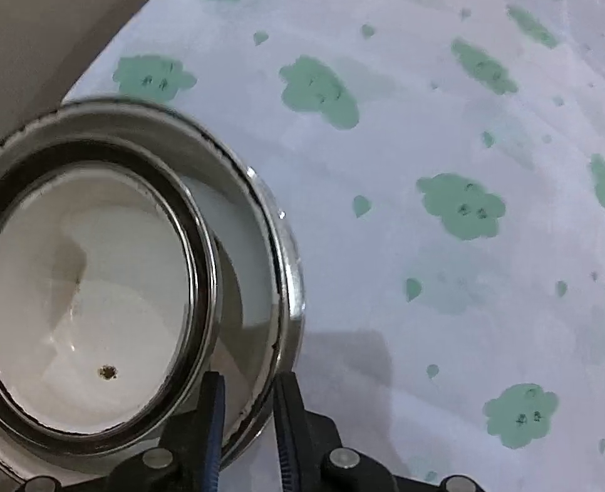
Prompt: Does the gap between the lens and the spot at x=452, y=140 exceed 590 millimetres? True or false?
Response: False

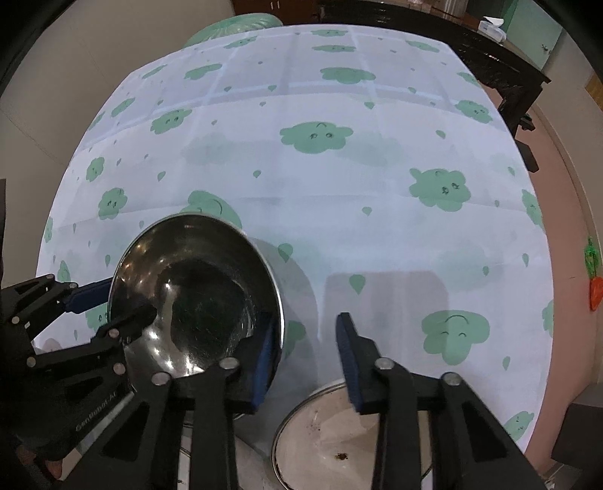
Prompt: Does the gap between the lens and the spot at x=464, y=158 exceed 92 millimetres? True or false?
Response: True

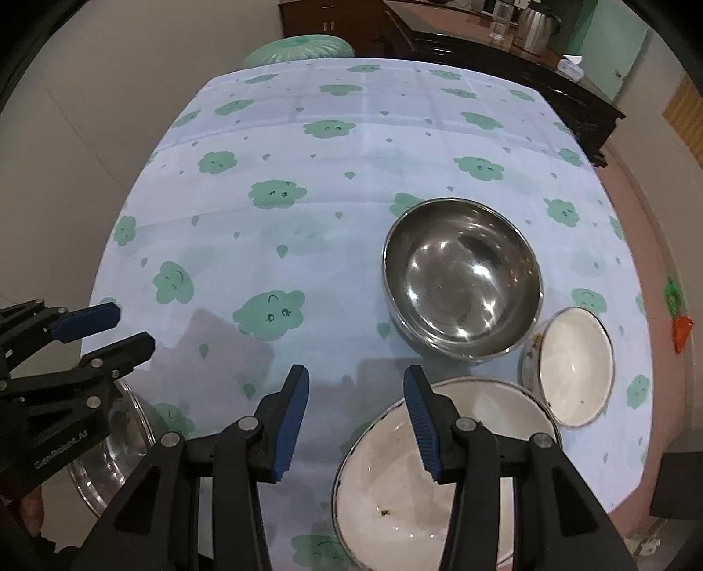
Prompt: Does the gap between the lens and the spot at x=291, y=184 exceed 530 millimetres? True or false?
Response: False

